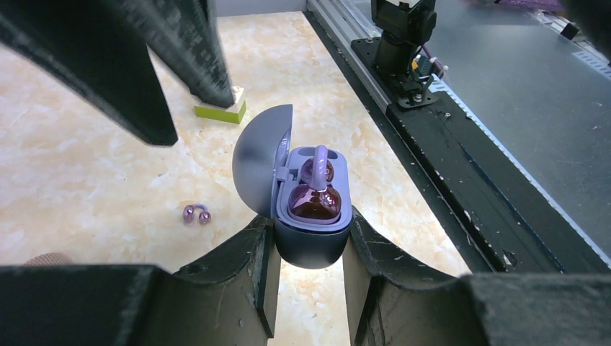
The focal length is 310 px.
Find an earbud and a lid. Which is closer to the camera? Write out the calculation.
Earbud: at (204, 218), depth ≈ 34.0 cm
Lid: at (264, 140), depth ≈ 11.9 cm
Compare the depths: 11.9 < 34.0
Closer to the camera: lid
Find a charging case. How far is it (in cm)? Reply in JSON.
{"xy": [310, 243], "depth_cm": 10.2}
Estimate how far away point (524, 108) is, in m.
0.515
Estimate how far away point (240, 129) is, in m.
0.434
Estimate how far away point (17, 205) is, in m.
0.334
